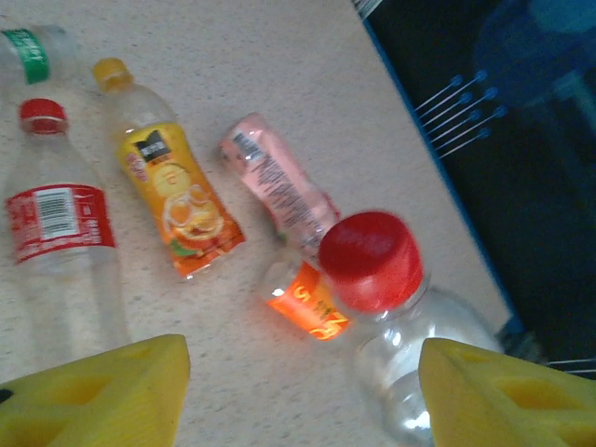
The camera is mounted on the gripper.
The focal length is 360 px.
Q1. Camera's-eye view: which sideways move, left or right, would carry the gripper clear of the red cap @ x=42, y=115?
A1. Right.

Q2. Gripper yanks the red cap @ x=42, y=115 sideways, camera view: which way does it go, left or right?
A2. Right.

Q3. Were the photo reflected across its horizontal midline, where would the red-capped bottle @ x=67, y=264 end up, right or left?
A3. Left.

